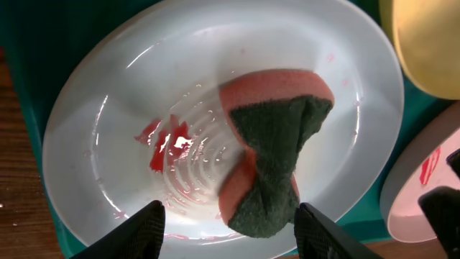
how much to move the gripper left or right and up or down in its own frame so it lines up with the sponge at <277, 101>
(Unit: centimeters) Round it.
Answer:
Go 2 cm right and 4 cm up.
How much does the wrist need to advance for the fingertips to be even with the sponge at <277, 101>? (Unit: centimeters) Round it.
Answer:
It's 2 cm.
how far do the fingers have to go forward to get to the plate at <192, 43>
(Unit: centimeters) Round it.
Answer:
Approx. 4 cm.
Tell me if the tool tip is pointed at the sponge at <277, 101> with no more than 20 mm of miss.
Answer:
no
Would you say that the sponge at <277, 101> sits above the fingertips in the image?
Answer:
Yes.
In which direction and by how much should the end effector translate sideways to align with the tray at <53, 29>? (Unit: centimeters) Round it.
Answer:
Approximately 7 cm left.
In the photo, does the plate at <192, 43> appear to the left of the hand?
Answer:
yes
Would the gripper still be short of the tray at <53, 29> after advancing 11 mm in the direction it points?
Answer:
yes
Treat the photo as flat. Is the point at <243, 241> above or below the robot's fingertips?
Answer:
The point at <243, 241> appears below the robot's fingertips in the photo.
